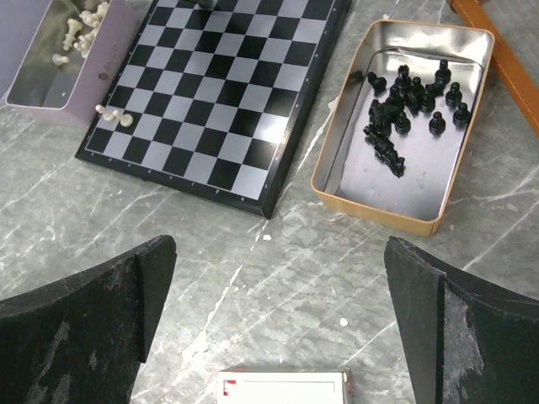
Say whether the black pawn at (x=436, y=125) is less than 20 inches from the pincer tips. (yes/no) yes
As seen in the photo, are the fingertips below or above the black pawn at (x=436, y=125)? below
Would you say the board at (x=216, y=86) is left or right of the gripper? left
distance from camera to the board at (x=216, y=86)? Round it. 17 inches
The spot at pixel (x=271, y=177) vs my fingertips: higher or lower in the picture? higher
